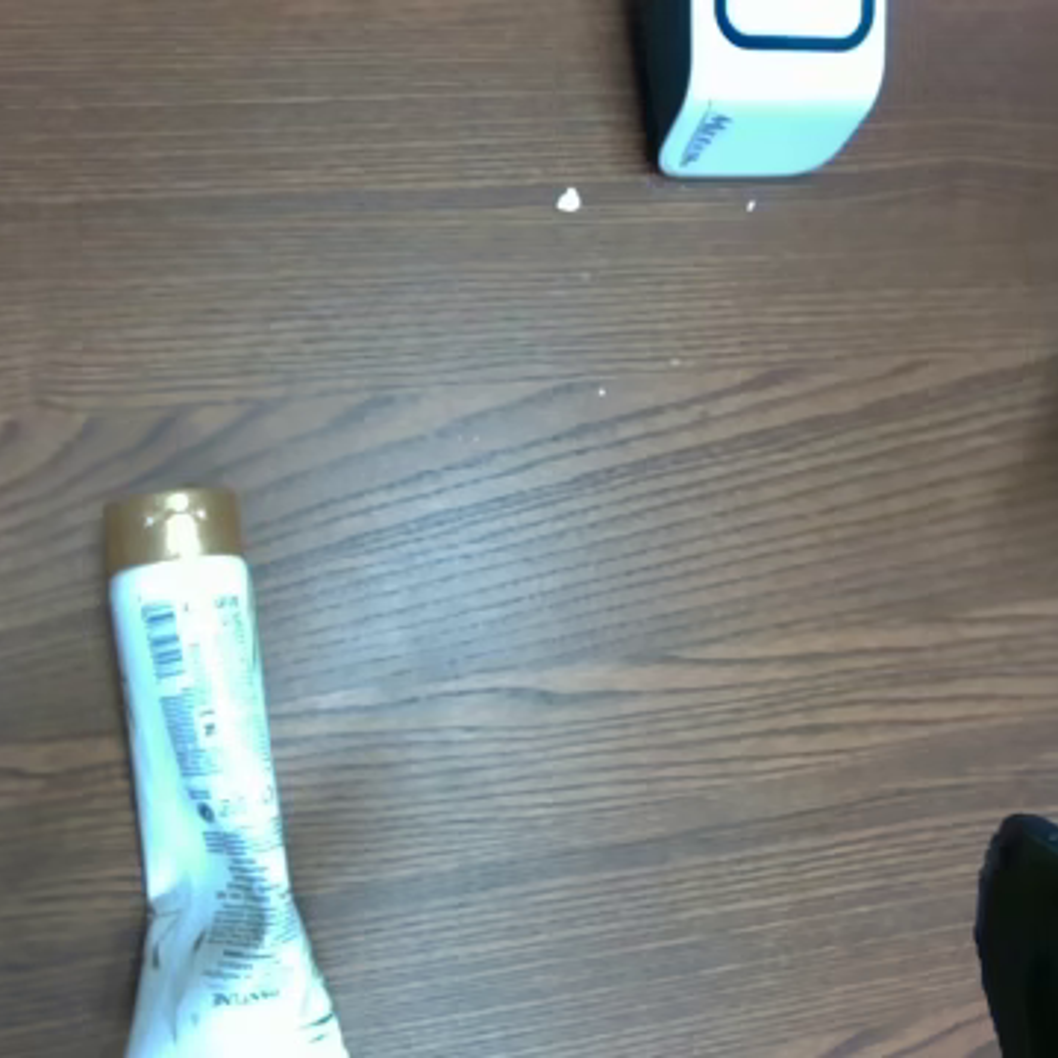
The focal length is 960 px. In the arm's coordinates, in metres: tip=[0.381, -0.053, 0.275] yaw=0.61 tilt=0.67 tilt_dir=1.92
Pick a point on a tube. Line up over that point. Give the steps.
Tube: at (233, 988)
Going straight down, the gripper lands at: (310, 756)
Offset right in the image: about -0.024 m
Offset up in the image: about -0.071 m
Image right, in the arm's axes = (cos(yaw), sin(yaw)) = (cos(0.61), sin(0.61)) = (0.820, 0.573)
Image up, in the arm's axes = (-sin(yaw), cos(yaw)) = (-0.573, 0.820)
Move = offset right * image right + offset up * image up = -0.024 * (0.820, 0.573) + (-0.071) * (-0.573, 0.820) = (0.021, -0.072) m
New position = tip + move = (0.381, -0.053) + (0.021, -0.072) = (0.402, -0.125) m
Length of the move = sqrt(0.021^2 + (-0.072)^2) = 0.075 m
Lined up before moving (within 0.02 m)? 0.075 >= 0.02, so no
